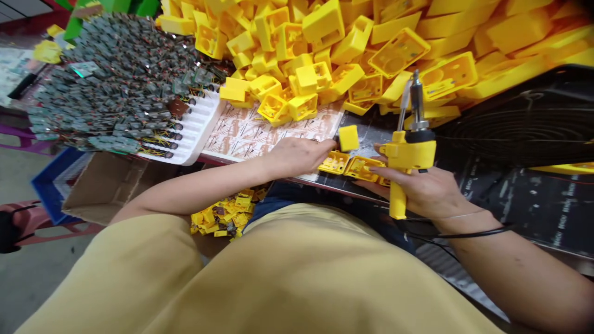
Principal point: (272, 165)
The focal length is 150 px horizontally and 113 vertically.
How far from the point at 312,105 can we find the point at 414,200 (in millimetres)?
230

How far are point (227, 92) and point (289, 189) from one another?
33.1 cm

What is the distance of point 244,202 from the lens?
0.468m

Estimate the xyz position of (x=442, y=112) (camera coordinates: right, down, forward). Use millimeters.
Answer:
(234, -97, 204)

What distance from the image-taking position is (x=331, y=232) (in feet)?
0.650

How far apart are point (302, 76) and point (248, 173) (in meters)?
0.200

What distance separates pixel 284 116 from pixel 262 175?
0.150 meters

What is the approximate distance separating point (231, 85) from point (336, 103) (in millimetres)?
196

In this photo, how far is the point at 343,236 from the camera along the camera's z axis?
0.634ft

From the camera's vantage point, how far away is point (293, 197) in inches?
15.83

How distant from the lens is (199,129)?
29.5 centimetres

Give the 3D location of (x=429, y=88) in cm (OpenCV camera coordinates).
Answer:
(19.5, -12.8, 18.4)

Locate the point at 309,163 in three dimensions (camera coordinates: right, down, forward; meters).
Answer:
(0.052, -0.005, 0.208)

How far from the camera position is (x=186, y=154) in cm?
28.7

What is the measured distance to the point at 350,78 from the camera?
208 millimetres

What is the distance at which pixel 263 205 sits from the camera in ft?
1.383

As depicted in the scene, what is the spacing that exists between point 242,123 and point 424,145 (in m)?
0.284

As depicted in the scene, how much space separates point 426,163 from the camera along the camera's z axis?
14.2 cm
